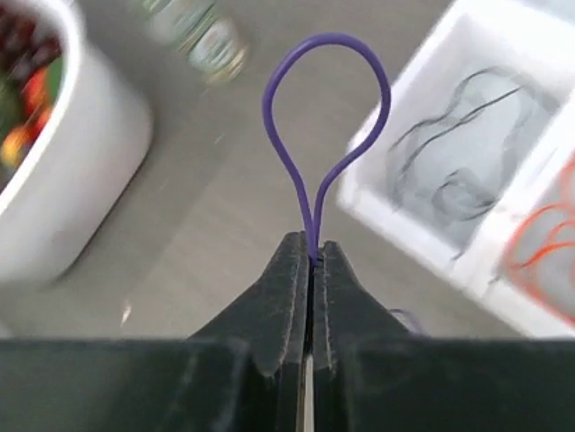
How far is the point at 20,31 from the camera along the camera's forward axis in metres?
0.560

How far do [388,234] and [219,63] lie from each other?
232mm

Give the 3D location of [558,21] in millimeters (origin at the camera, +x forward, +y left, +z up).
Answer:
(362, -189, 135)

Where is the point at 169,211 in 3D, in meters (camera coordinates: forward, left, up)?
(0.537, 0.113, 0.005)

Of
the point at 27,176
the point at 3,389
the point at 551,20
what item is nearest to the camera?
the point at 3,389

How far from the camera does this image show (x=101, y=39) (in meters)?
0.628

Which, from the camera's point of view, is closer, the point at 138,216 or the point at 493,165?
the point at 493,165

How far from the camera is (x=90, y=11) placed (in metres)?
0.647

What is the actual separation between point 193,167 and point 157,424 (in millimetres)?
517

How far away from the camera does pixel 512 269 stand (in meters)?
0.406

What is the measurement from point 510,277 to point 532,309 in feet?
0.164

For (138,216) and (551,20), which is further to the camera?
(138,216)

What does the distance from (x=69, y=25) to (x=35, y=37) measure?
0.513ft

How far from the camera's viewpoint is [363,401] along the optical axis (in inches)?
1.34

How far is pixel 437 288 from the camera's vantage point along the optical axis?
42.8 cm

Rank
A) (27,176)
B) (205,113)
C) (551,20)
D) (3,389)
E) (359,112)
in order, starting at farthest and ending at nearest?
1. (205,113)
2. (359,112)
3. (27,176)
4. (551,20)
5. (3,389)

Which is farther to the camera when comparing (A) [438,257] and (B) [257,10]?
(B) [257,10]

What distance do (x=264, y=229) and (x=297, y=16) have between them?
0.218 meters

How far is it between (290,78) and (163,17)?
13.0 centimetres

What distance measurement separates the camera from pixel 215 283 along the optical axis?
50.1cm

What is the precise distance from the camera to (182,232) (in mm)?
526

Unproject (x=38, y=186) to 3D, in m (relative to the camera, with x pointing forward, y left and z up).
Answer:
(0.443, 0.197, 0.024)

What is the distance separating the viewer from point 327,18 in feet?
1.718
